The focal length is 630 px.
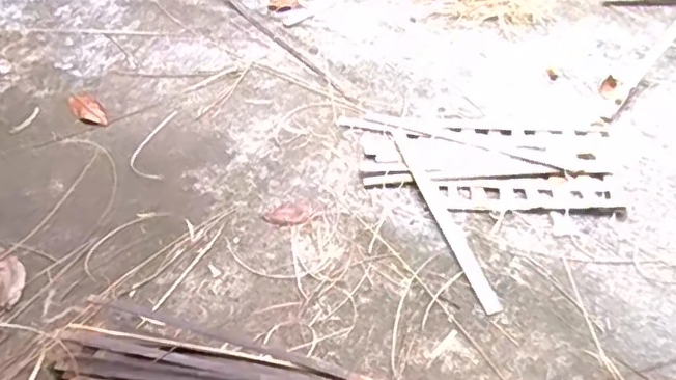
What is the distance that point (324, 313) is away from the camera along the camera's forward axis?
3.139 feet

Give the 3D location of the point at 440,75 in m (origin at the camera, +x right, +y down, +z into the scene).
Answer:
(0.217, -0.244, 1.345)

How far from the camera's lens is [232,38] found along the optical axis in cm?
142.5

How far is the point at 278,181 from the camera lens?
1.145 m

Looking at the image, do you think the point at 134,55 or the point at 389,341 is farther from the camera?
the point at 134,55

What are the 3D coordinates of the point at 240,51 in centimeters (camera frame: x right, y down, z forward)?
(-21.7, -30.6, 139.8)

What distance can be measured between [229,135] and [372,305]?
458mm

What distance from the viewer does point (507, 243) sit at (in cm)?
105.3

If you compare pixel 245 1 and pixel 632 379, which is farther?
pixel 245 1

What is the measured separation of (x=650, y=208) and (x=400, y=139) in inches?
17.89

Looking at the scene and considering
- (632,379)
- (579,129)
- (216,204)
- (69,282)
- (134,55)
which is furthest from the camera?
(134,55)

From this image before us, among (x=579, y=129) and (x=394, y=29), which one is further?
(x=394, y=29)

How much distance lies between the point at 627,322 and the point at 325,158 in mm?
574

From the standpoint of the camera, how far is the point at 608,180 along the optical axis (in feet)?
3.716

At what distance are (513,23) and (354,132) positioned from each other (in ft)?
1.724

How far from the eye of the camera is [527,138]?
1.200m

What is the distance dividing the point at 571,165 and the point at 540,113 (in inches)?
5.78

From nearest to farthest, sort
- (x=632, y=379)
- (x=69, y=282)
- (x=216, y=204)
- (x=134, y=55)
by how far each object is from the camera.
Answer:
(x=632, y=379) < (x=69, y=282) < (x=216, y=204) < (x=134, y=55)

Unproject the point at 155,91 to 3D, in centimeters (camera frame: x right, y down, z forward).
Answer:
(-37.5, -20.1, 129.4)

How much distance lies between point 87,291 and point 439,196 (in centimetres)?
59.8

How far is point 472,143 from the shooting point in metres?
1.210

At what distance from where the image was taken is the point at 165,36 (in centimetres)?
141.7

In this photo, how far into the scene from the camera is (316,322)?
94.6 cm
